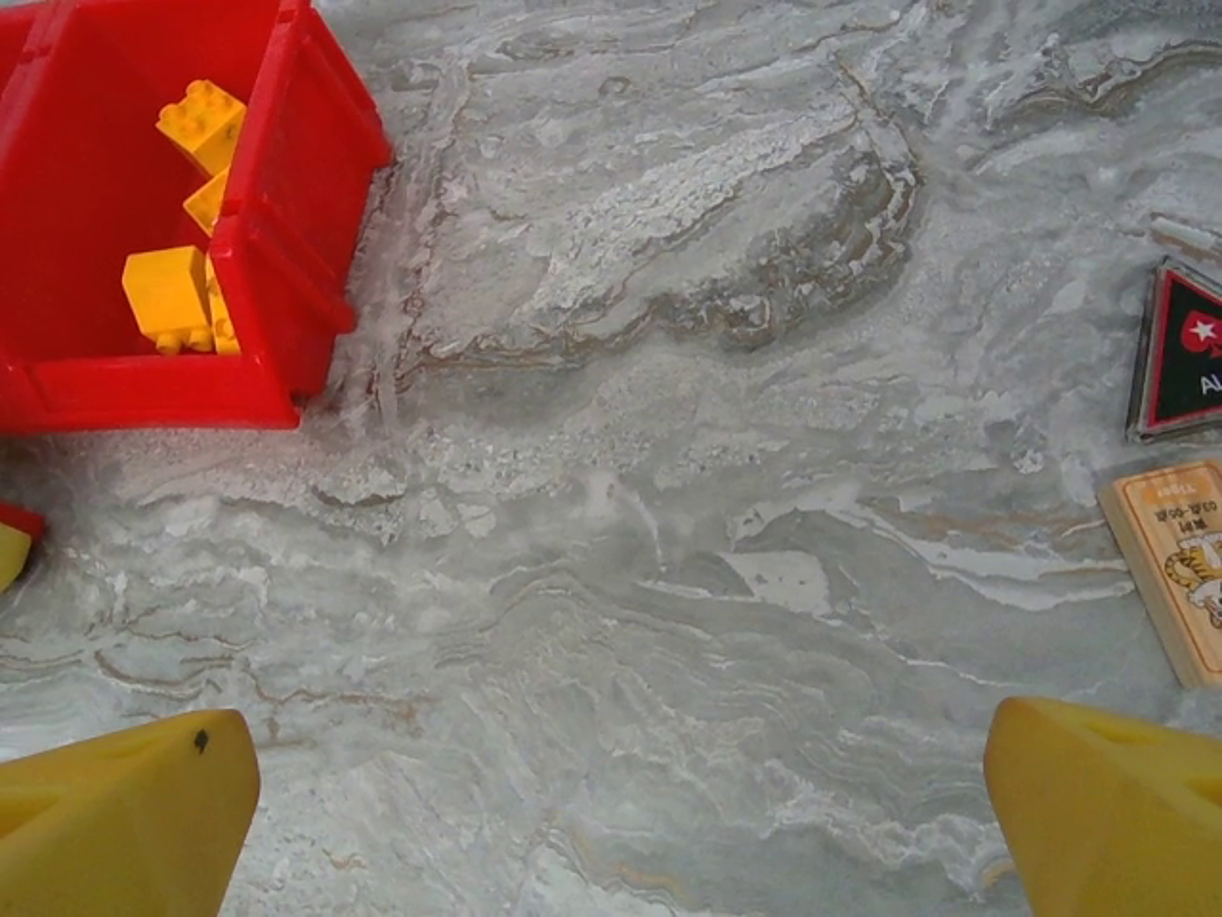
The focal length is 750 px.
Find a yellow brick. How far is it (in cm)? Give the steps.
Location: (201, 125)
Edges: (184, 150), (234, 97)
Size in the image = sqrt((234 - 184)^2 + (150 - 97)^2) = 73 px
Real size: about 3.2 cm
Depth = focal length * real size / size in the image = 750 * 3.2 / 73 = 32.9 cm
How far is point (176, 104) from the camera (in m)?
0.33
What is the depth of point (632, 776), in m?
0.23
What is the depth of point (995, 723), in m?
0.09
